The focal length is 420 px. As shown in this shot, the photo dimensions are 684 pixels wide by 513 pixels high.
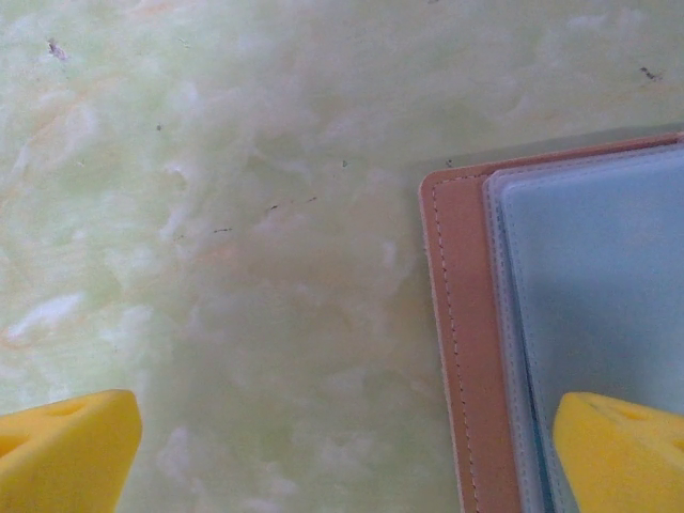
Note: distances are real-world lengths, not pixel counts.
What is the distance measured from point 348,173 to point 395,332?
0.046 metres

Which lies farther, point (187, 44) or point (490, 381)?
point (187, 44)

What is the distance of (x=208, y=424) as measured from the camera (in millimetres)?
120

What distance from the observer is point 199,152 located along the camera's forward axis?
0.128 m

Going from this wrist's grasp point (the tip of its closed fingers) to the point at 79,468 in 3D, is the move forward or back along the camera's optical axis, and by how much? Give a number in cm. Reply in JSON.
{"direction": "back", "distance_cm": 2.0}

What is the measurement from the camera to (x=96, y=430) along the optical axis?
0.079 metres

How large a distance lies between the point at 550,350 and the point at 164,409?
106 mm

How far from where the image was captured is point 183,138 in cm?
12.9

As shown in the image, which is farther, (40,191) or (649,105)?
(40,191)

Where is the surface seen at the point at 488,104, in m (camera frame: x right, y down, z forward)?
(0.039, -0.041, 0.111)

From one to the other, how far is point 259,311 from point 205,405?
31 millimetres

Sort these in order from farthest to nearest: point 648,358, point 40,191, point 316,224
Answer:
point 40,191 → point 316,224 → point 648,358

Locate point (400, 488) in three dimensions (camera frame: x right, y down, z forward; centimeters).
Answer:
(1.5, 6.0, 10.7)

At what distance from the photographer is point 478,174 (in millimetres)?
109

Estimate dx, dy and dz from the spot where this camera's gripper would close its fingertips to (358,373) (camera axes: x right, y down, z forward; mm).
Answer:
(3, 2, 17)

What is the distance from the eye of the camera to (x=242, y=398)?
11.8 centimetres

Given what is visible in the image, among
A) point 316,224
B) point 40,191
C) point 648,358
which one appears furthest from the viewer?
point 40,191

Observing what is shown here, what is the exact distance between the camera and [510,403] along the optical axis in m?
0.098

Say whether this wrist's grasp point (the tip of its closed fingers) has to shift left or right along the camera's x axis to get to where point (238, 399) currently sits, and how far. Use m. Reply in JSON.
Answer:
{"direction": "left", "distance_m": 0.030}

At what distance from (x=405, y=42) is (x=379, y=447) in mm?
111

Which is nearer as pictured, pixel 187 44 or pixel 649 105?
pixel 649 105

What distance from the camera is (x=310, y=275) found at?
11.7 centimetres

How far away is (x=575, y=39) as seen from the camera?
108 mm

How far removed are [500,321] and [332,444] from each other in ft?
0.179

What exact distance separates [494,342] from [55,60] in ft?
0.543

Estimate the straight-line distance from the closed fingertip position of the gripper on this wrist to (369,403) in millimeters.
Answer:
19

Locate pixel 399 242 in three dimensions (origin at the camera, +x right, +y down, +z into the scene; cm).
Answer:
(1.5, -0.4, 11.3)
